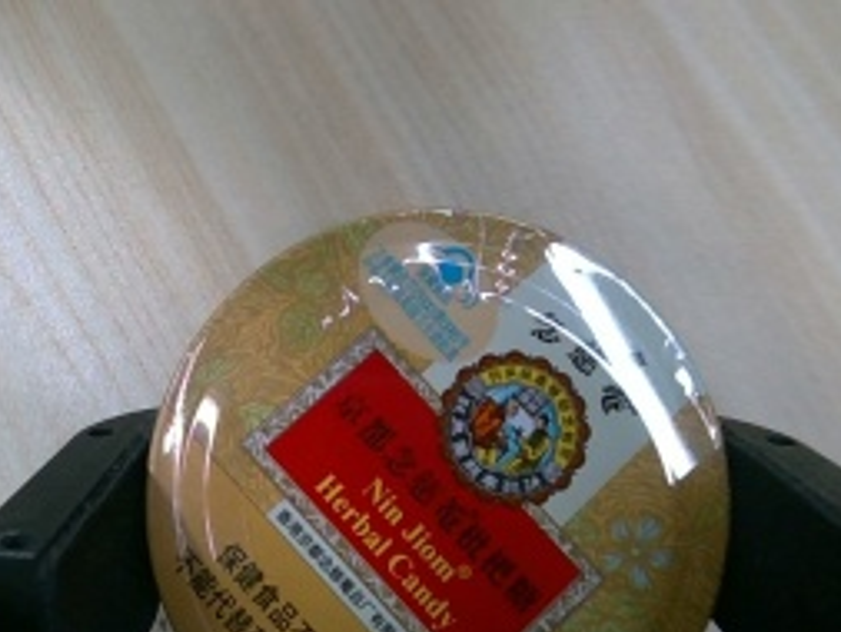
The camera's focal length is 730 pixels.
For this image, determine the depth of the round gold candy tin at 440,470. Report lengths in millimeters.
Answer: about 89 mm
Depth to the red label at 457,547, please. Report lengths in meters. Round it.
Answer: about 0.09 m
